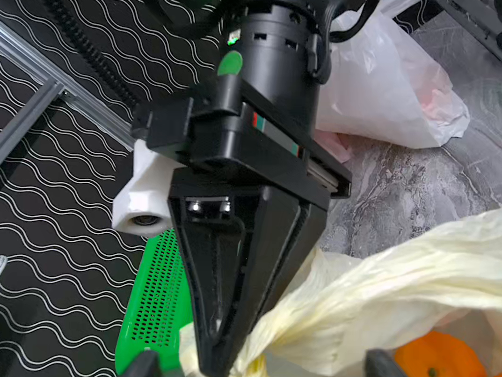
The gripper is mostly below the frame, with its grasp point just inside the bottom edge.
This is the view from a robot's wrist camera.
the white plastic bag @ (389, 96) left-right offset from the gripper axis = Right: 6.0 in
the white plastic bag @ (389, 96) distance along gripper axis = 13.1 in
